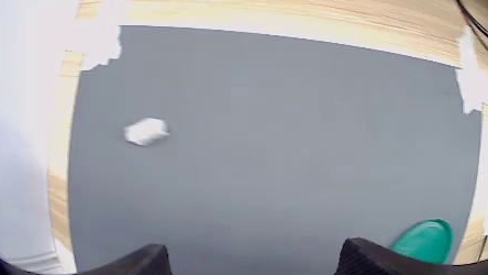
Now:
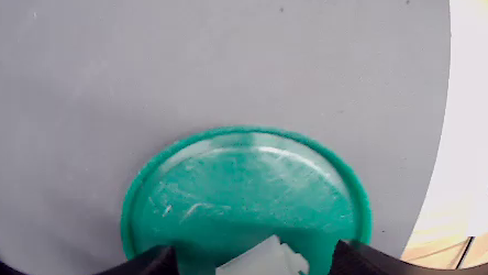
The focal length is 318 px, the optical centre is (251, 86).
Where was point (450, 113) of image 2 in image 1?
[475, 192]
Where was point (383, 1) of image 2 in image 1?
[459, 161]
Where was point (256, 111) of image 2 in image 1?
[423, 213]
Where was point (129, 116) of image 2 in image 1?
[384, 228]
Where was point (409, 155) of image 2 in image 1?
[461, 211]
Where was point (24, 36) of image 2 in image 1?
[315, 207]
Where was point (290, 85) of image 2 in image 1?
[432, 202]
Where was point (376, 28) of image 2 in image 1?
[456, 173]
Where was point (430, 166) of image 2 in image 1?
[467, 213]
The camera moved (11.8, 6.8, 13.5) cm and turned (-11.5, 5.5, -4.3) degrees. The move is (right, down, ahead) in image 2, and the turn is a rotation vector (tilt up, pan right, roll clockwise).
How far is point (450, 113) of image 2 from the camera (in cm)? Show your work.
Match in image 1: (475, 192)
Lens distortion: too large to triangulate
Estimated depth: about 9.8 cm
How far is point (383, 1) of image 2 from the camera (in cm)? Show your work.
Match in image 1: (459, 161)
Lens distortion: too large to triangulate
Estimated depth: about 9.8 cm
